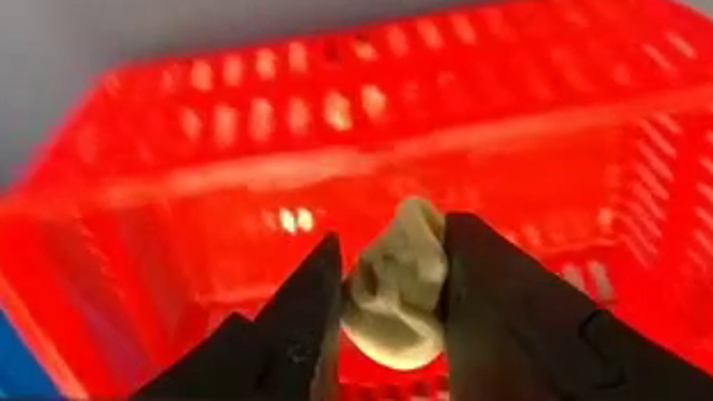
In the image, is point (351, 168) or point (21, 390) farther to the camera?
point (21, 390)

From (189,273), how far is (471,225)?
0.413ft

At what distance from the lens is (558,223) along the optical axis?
20.8cm

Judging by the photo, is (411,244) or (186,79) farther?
(186,79)

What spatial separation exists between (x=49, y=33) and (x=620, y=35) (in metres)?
0.123

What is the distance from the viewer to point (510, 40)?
0.494 feet

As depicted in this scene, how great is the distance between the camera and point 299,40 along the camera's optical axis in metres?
0.169

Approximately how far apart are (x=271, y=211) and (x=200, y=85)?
5.2 cm

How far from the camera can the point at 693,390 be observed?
0.065 m

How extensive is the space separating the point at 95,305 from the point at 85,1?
0.222 feet

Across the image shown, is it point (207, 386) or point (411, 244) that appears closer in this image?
point (207, 386)

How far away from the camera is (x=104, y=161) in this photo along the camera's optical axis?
5.14 inches

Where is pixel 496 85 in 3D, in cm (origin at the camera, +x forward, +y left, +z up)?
(13.5, -2.5, 2.1)

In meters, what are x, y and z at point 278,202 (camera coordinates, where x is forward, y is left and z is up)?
(0.197, 0.021, 0.000)

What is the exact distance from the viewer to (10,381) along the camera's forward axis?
162 mm

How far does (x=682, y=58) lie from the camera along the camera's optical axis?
0.132 meters

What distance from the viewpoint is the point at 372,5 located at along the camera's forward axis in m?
0.167
